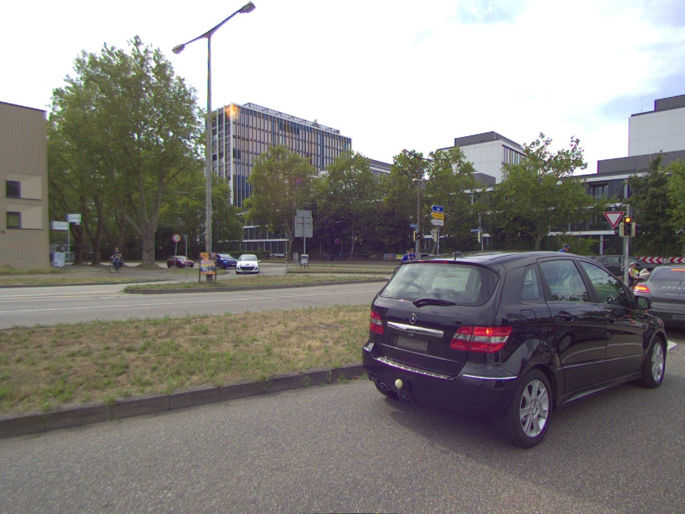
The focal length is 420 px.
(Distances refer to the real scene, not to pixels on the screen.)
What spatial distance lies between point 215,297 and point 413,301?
31.0 feet

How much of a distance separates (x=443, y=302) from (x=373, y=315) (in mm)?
977

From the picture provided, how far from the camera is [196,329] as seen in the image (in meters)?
6.50

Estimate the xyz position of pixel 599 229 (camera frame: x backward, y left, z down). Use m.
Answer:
(-56.06, -34.86, -3.59)

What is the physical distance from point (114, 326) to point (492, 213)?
43.1 metres

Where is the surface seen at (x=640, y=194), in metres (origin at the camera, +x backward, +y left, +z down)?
(-38.56, -27.90, -5.59)

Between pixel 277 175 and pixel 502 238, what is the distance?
33.7 m

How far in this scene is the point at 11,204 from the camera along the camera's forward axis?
40.4 metres

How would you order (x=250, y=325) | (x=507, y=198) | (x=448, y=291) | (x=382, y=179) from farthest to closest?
(x=382, y=179), (x=507, y=198), (x=250, y=325), (x=448, y=291)

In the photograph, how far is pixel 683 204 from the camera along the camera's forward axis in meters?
35.5

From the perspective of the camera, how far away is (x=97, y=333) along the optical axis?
5.92 m

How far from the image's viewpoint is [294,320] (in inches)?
300

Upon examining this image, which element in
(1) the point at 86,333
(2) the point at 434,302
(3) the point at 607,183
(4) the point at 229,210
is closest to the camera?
(2) the point at 434,302

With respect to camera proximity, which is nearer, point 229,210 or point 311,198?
point 311,198

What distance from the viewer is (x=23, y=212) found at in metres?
41.1

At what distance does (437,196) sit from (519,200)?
8.47 metres

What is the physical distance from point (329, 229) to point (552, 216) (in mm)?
28840

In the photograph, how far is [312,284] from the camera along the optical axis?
1819 centimetres

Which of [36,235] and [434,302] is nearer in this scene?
[434,302]

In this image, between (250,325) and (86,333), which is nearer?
(86,333)

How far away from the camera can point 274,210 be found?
6467 cm

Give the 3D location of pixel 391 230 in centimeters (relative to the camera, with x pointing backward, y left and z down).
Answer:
(-5471, -642, -331)

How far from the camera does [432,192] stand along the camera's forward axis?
1804 inches
